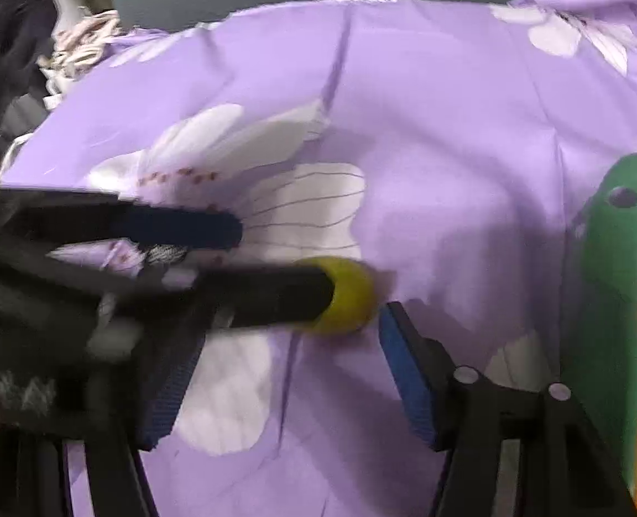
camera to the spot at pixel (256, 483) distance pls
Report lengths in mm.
I'd estimate 122mm.
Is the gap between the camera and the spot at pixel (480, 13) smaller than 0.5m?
Yes.
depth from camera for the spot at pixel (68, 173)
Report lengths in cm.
27cm, roughly.
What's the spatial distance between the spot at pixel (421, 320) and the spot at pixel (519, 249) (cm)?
I'd say 5cm.
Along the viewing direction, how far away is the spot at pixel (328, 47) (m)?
It's 0.26m away.
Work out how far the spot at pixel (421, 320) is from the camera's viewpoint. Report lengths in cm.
The depth is 13cm.
